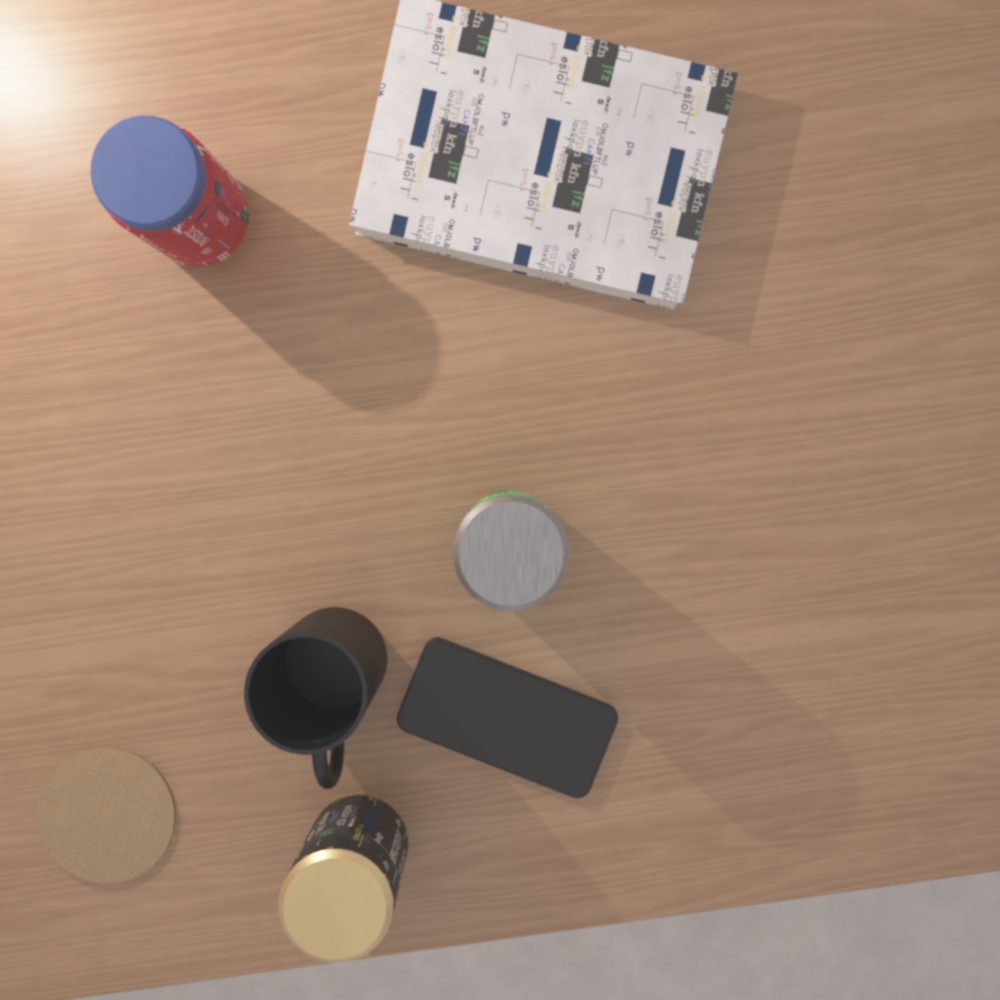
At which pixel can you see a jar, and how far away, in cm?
[169,190], 58.7 cm

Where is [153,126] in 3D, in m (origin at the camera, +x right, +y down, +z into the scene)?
(-0.215, -0.232, 0.586)

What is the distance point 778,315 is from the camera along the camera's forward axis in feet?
2.294

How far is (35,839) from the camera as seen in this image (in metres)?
0.712

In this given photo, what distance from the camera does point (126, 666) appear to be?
708 millimetres

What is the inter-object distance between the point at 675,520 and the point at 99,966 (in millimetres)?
551

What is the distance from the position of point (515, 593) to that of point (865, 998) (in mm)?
1117

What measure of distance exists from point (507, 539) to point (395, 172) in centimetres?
27.8

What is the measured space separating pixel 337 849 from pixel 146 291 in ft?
1.379

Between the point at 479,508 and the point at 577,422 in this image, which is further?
the point at 577,422

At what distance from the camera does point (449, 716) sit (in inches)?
27.60

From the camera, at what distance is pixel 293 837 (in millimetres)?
713

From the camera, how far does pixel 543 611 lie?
0.707 m

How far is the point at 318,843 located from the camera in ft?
2.039

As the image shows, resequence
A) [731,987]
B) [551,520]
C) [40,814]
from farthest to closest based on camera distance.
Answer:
[731,987] > [40,814] > [551,520]

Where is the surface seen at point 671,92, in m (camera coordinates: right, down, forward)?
(0.121, -0.287, 0.665)

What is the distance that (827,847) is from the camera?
0.713 metres

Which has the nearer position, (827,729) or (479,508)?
(479,508)

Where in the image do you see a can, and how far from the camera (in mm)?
[510,551], 595 mm
